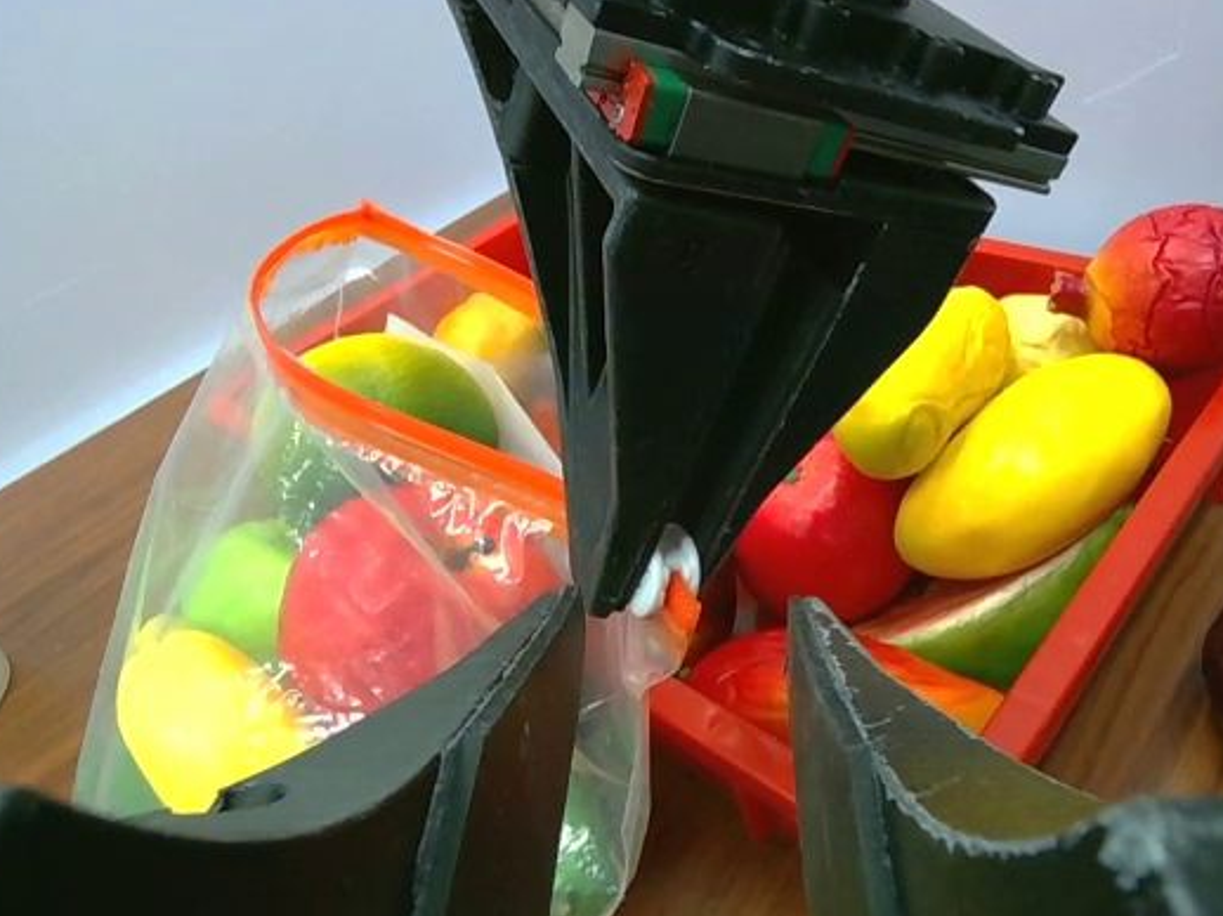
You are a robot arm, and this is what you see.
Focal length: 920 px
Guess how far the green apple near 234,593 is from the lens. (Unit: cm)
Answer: approx. 23.7cm
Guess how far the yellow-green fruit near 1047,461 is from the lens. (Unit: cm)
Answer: approx. 31.0cm
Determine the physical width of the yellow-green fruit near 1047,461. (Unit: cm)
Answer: approx. 5.5cm
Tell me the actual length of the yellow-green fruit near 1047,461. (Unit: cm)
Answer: approx. 11.1cm
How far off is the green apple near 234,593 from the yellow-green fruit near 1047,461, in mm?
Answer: approx. 249mm
